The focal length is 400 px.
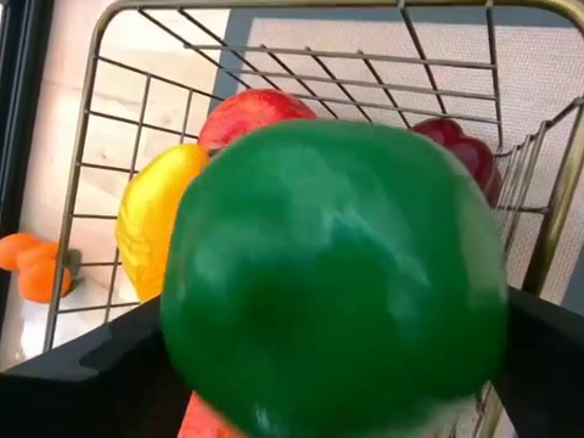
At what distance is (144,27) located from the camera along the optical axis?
0.37 meters

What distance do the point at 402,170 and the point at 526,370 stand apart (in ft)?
0.16

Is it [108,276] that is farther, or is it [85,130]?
[108,276]

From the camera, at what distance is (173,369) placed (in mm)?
79

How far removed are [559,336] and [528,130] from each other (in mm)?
170

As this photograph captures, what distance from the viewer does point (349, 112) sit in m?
0.26

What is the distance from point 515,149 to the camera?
20.7 centimetres

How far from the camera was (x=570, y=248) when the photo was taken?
0.20 meters

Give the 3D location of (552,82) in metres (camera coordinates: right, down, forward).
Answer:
(0.135, -0.071, 0.199)

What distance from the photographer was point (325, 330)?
0.209 ft

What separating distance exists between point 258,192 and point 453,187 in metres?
0.04

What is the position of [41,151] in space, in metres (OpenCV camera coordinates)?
(-0.294, -0.079, 0.463)

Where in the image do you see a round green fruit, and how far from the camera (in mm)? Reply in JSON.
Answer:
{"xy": [332, 274], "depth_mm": 63}

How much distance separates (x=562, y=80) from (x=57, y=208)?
476 mm

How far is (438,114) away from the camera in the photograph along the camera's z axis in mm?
223

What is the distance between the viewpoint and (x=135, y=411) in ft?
0.22

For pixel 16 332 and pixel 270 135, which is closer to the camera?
pixel 270 135

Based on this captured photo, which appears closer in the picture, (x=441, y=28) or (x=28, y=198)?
(x=441, y=28)
